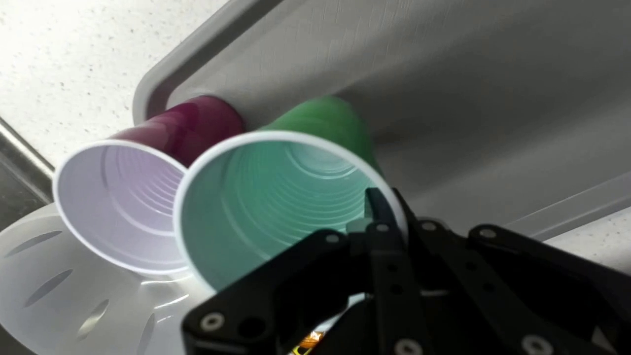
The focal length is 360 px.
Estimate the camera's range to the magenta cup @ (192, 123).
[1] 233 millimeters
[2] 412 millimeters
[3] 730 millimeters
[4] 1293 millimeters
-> 1
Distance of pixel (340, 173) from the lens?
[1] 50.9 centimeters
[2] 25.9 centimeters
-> 2
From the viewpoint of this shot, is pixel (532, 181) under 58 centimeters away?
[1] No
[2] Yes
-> 2
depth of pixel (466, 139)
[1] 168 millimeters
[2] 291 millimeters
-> 2
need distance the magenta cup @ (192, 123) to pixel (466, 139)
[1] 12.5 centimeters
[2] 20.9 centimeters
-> 2
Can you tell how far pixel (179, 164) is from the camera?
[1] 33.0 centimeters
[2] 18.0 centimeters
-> 2
